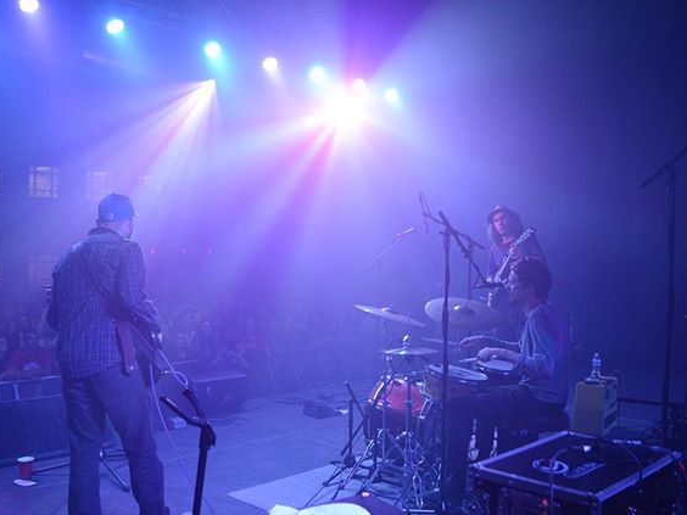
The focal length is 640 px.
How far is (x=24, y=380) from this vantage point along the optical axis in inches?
234

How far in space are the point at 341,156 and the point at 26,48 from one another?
6340 millimetres

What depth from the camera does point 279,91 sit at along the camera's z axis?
41.9 feet

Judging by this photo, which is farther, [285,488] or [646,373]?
[646,373]

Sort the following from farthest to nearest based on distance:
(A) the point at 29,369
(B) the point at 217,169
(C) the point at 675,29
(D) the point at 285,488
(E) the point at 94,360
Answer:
(B) the point at 217,169 > (C) the point at 675,29 > (A) the point at 29,369 > (D) the point at 285,488 > (E) the point at 94,360

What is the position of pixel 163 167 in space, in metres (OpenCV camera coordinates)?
(-4.32, -2.17, 15.41)

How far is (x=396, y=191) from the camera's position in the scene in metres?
14.2

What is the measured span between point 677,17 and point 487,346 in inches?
315

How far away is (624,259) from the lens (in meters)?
11.6

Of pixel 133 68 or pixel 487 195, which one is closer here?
pixel 133 68

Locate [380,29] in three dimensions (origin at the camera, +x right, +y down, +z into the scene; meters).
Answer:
(0.56, -3.46, 9.80)

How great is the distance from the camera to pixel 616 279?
11709 mm

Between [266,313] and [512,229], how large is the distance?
15.7 ft

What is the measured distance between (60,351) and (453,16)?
8.23 meters

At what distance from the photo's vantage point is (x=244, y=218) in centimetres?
1645

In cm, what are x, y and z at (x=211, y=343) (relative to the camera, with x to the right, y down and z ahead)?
(-172, 112, 834)

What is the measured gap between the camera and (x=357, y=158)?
1388 centimetres

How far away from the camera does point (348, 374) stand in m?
9.81

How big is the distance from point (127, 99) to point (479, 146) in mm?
7803

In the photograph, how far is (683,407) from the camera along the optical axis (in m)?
6.09

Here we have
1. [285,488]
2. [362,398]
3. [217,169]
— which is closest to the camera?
[285,488]

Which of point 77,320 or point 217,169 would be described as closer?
point 77,320

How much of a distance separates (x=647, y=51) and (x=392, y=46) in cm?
418
